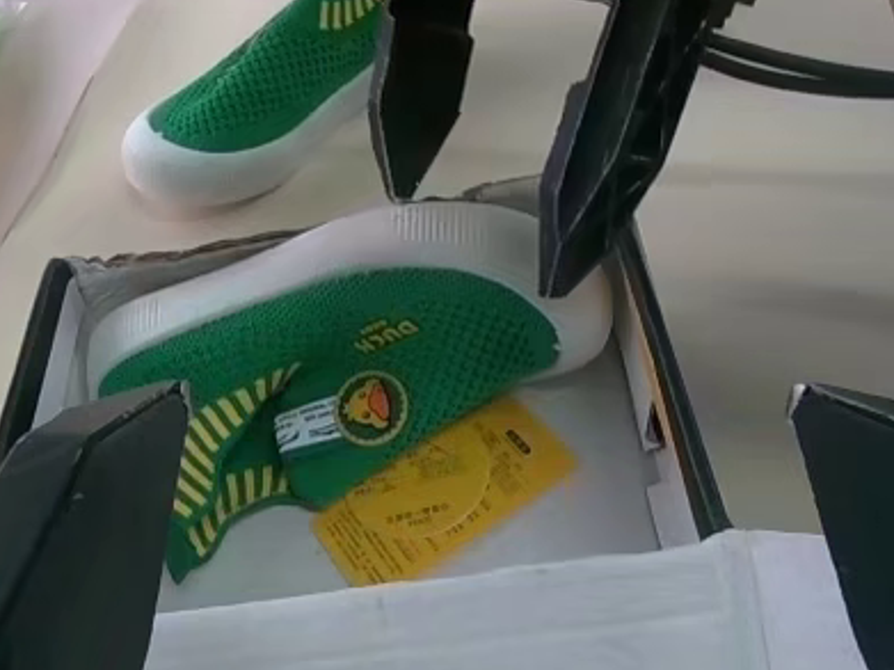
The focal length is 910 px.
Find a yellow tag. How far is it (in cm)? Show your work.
Location: (442, 495)
Edges: (339, 568), (544, 426)
Size in pixels = sqrt((544 - 339)^2 + (568 - 426)^2) = 249 px
Physical size: about 7.4 cm
Distance = focal length * physical size / size in pixels = 910 * 7.4 / 249 = 27.0 cm
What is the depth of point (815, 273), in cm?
29.1
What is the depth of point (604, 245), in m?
0.209
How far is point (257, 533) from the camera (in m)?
0.270
